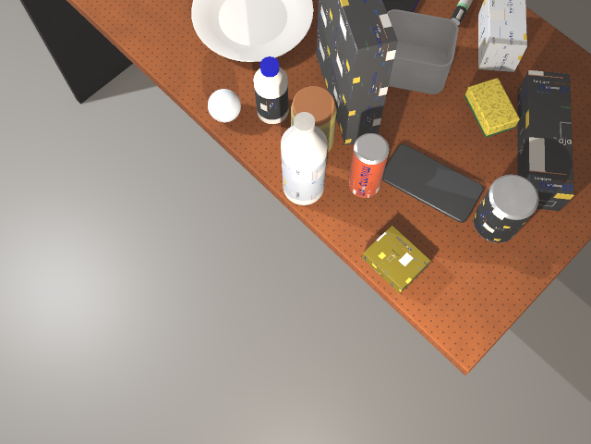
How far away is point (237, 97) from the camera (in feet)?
3.90

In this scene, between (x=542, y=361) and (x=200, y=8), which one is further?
(x=542, y=361)

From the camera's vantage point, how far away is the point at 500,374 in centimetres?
176.8

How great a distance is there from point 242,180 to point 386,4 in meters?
0.80

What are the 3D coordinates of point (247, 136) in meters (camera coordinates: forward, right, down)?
(1.206, -0.084, -0.148)

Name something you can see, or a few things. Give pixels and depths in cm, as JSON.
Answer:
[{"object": "can", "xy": [367, 165], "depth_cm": 104.4}, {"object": "box", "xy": [501, 34], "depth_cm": 118.6}]

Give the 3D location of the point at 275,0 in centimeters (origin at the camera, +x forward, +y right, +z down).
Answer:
(130.6, -3.7, -41.4)

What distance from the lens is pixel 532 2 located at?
2.19 metres

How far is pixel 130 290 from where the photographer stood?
1854 mm

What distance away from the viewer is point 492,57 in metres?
1.22

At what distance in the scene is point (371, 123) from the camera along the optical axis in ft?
3.77

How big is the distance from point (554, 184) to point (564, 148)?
6.8 centimetres

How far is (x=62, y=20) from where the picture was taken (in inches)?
69.69

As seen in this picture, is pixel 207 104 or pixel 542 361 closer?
pixel 207 104

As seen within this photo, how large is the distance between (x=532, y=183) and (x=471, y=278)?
178 millimetres

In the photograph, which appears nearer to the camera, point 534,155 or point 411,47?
point 534,155

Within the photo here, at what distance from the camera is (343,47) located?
102.4 cm

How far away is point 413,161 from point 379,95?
0.515ft
